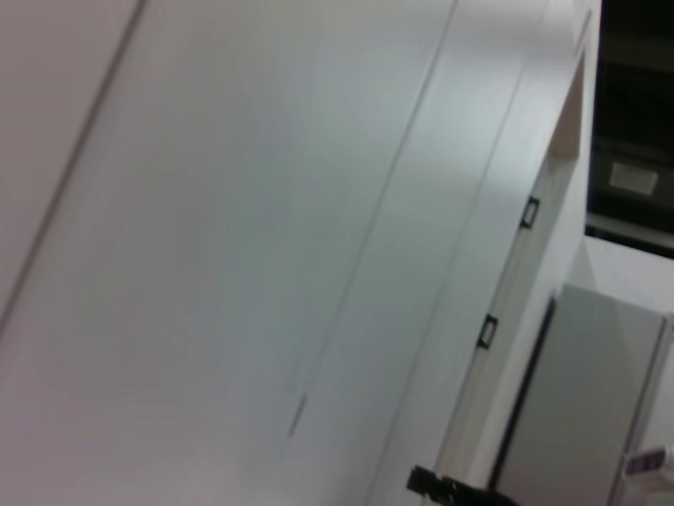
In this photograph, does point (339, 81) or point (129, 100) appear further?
point (339, 81)

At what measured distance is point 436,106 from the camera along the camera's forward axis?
0.64 m

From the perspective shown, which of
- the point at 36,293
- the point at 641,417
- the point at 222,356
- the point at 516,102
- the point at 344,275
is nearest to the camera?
the point at 36,293

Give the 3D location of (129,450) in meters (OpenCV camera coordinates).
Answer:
(-0.124, 0.120, 0.399)

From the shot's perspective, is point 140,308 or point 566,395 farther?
point 566,395

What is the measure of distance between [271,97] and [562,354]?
1.86 metres

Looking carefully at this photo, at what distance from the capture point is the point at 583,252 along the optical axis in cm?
217.3

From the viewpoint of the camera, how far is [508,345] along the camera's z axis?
1.38 metres

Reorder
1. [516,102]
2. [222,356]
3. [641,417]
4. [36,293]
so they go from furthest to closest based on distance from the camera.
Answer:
[641,417] > [516,102] > [222,356] > [36,293]

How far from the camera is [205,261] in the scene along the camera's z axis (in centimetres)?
39.7

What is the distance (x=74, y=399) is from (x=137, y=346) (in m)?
0.04

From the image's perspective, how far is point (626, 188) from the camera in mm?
3726

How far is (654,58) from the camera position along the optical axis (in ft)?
10.14

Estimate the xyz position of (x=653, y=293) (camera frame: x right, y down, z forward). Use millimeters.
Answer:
(1049, 123, 2103)

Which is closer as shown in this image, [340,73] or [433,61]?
[340,73]

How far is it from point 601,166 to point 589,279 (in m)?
1.84

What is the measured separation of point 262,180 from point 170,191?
0.272 feet

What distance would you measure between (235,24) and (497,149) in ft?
1.91

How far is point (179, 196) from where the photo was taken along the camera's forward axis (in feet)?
1.18

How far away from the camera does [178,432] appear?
1.423ft

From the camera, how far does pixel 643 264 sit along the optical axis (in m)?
2.14

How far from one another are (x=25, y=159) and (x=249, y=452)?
1.065ft

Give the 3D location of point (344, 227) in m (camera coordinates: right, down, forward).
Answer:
(0.013, -0.025, 0.549)
